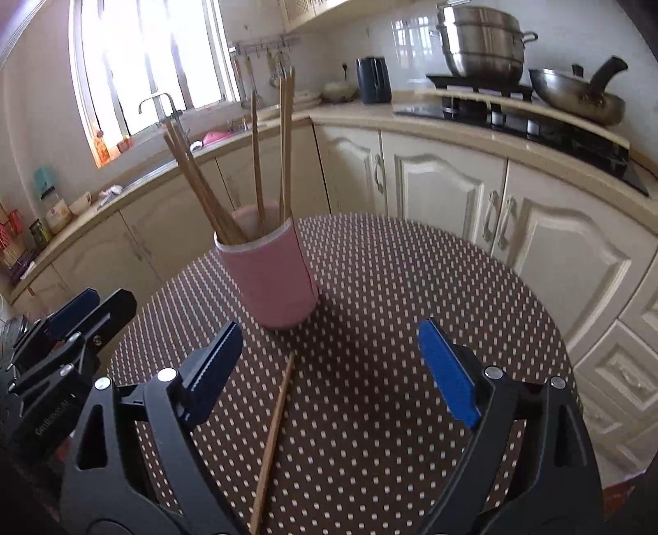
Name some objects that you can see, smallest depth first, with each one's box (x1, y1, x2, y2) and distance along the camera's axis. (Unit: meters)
- pink cup: [215, 202, 319, 330]; 0.225 m
- black electric kettle: [357, 57, 392, 104]; 0.923 m
- white bowl: [257, 105, 280, 121]; 1.170 m
- metal kitchen utensil: [266, 49, 280, 88]; 1.291 m
- white bowl: [322, 82, 358, 102]; 1.310 m

